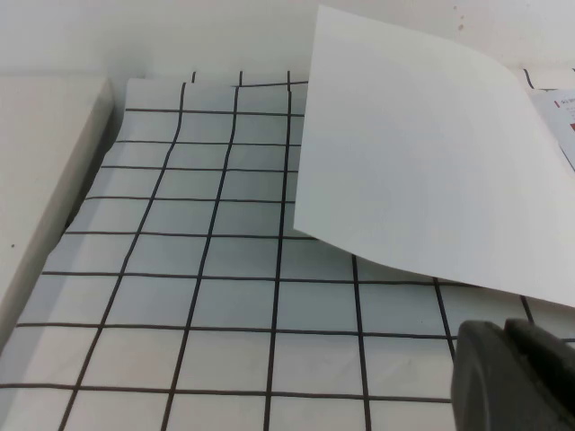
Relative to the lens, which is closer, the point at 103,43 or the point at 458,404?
the point at 458,404

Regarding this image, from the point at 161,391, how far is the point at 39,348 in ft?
0.258

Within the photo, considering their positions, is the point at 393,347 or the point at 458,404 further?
the point at 393,347

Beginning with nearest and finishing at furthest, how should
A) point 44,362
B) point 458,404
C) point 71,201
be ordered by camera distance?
1. point 458,404
2. point 44,362
3. point 71,201

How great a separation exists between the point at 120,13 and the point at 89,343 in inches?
13.73

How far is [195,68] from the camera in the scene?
56.8 cm

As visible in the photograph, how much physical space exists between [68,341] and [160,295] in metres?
0.057

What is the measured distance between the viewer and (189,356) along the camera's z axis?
299mm

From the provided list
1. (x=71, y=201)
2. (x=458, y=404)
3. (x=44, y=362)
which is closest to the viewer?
(x=458, y=404)

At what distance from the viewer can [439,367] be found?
28.9 centimetres

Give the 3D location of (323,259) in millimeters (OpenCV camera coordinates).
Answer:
(26, 24, 355)

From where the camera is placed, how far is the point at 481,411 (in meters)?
0.089

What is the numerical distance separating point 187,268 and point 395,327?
0.450 ft

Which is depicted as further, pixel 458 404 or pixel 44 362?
pixel 44 362

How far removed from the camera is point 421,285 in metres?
0.331

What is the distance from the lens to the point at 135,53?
554 millimetres

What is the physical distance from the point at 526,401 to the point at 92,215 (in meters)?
0.365

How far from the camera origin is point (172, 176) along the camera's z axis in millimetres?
436

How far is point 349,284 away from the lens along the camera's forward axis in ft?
1.109

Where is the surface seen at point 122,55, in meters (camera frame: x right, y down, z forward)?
(-0.164, -0.171, 0.555)

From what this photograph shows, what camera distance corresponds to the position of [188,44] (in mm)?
549

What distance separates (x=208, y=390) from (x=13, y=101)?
391 millimetres

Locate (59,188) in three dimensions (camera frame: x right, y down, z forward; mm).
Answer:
(-175, -27, 427)
